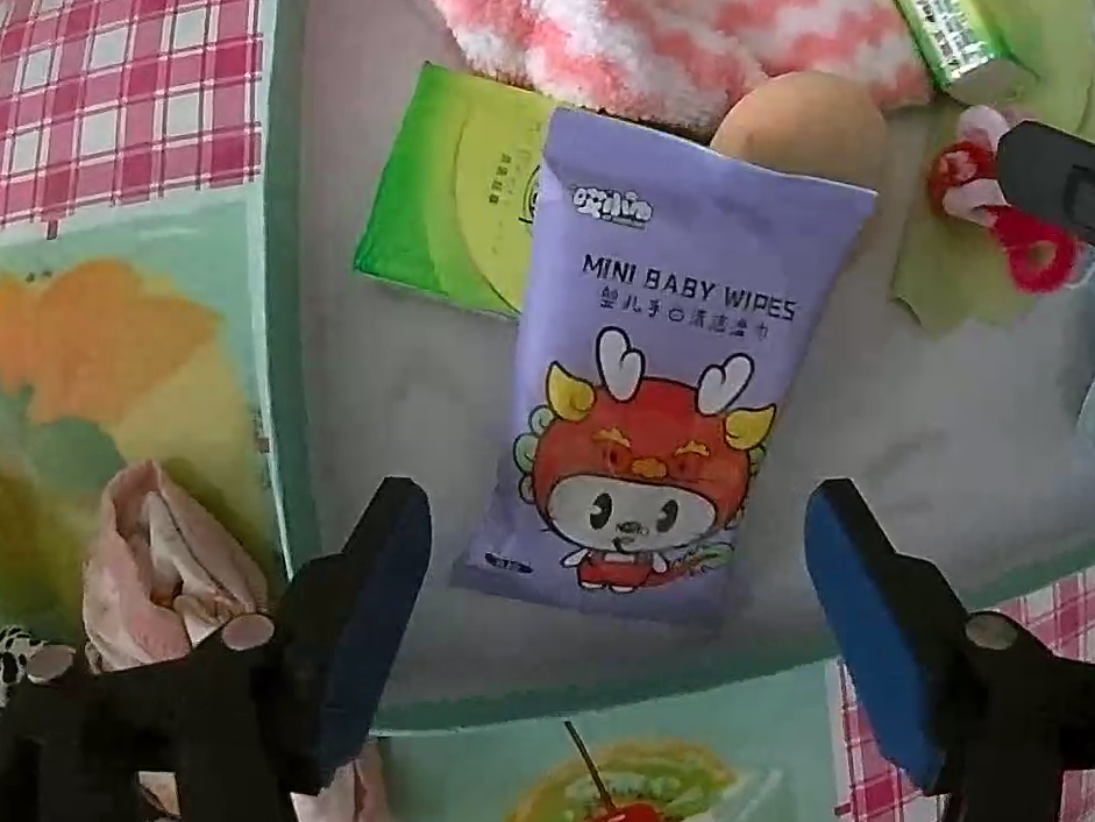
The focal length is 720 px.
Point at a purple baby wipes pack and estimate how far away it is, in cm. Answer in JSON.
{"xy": [649, 373], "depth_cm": 12.8}
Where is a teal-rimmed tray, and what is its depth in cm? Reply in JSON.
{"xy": [289, 161], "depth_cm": 13.6}
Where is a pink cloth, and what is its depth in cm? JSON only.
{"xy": [161, 571], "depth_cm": 11.7}
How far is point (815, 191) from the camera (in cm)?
12.7
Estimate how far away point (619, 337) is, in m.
0.126
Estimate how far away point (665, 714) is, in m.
0.151
